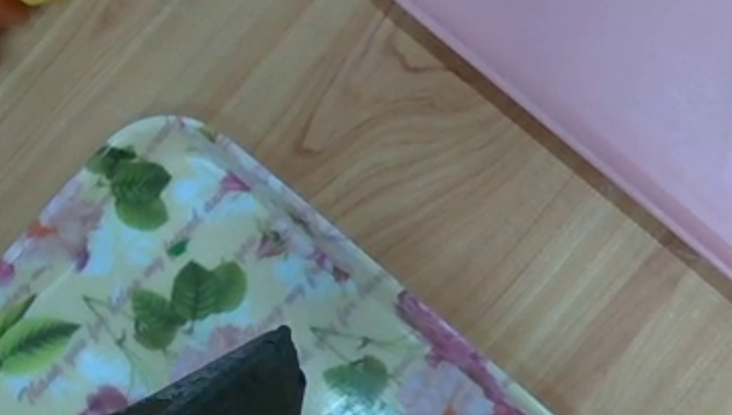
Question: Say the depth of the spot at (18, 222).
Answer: 28.4 cm

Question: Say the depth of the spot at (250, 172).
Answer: 26.3 cm

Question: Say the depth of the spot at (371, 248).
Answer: 27.2 cm

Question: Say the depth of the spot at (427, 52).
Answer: 26.9 cm

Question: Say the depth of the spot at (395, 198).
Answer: 27.1 cm

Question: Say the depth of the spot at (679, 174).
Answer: 25.8 cm

